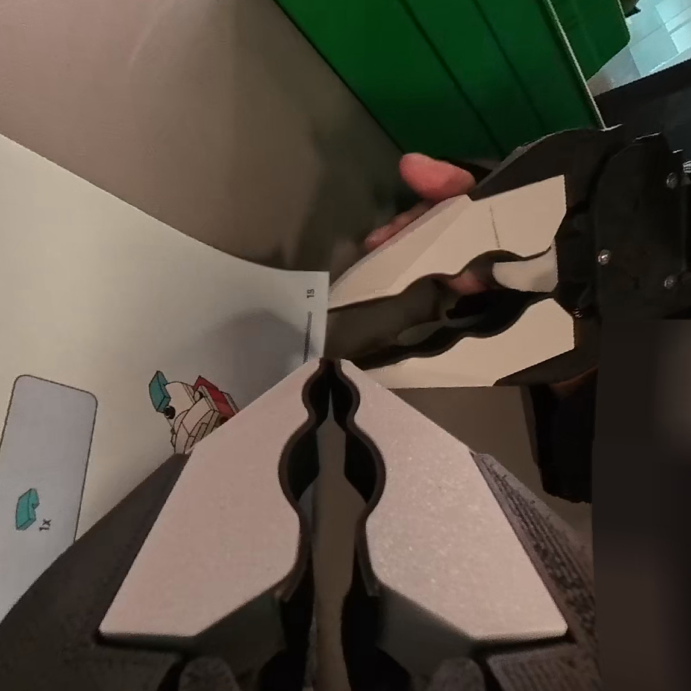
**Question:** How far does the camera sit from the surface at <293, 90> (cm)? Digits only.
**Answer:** 24.7

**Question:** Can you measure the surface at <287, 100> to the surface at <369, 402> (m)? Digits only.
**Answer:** 0.179

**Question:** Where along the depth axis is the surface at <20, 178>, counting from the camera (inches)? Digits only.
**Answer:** 4.8

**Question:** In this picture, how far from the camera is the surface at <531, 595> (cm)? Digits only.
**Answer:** 6.5

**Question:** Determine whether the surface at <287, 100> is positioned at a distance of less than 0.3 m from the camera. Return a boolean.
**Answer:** True

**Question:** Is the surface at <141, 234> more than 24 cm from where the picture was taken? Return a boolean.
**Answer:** False

